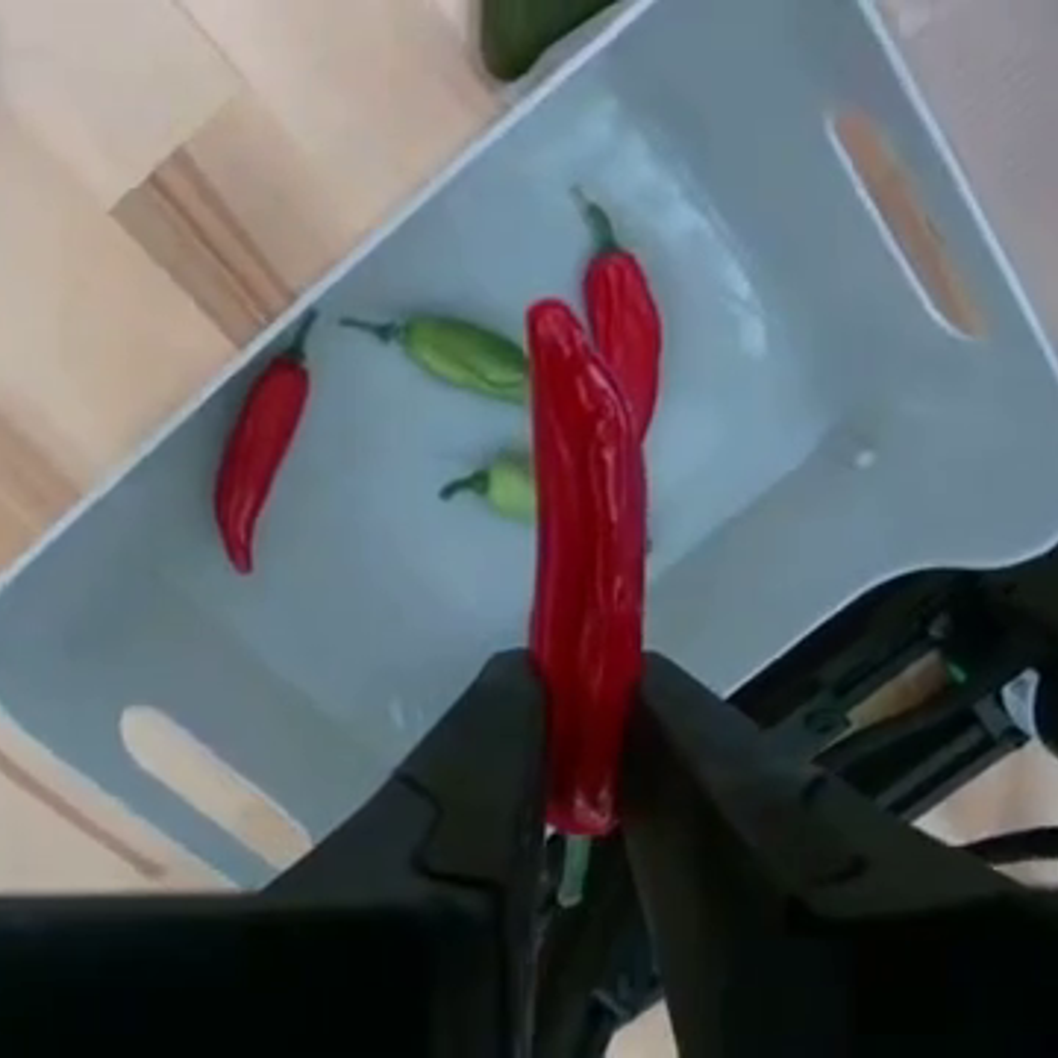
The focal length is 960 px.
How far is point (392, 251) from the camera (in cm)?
22.9
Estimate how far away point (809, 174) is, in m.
0.200
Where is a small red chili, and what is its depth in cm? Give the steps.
Pixel: (589, 468)
Edge pixels: (540, 567), (643, 565)
Apparent size = √((643 - 540)² + (567 - 565)²) = 103 px
Actual size ≈ 1.1 cm
Depth = focal length × actual size / apparent size = 960 × 1.1 / 103 = 10.3 cm
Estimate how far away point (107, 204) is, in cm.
21.7
